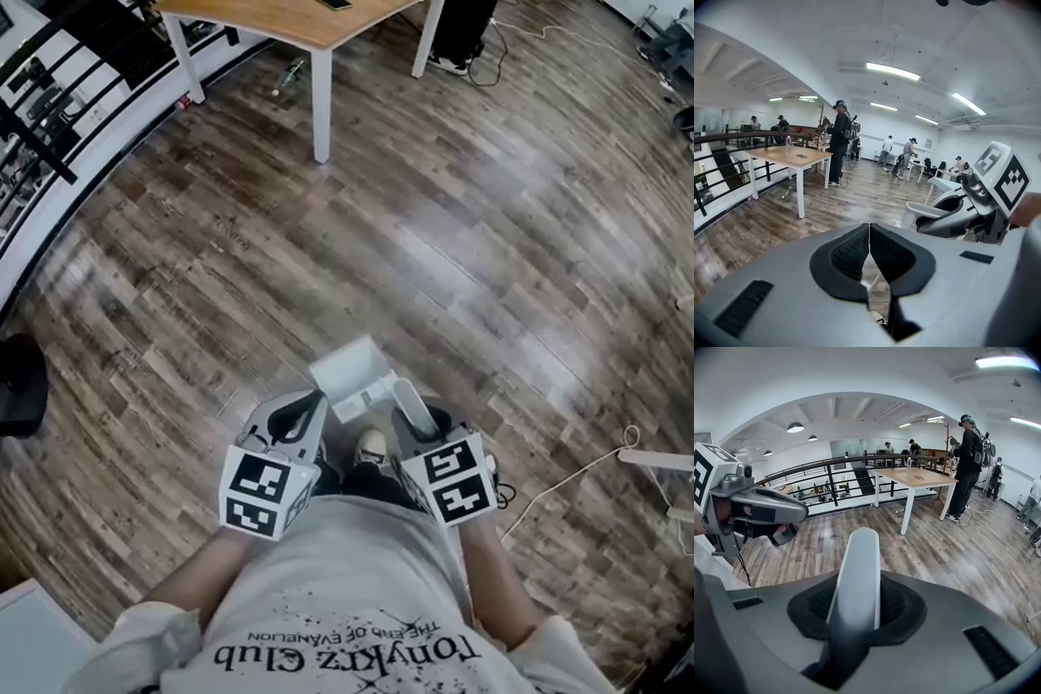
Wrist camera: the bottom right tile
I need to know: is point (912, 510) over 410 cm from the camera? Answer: no
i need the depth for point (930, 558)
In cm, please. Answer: 112
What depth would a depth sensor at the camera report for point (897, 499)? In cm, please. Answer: 230
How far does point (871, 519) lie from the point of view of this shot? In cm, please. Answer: 182
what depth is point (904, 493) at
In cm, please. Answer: 247
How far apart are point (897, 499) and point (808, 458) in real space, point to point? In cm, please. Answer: 662
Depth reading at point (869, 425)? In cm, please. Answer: 510
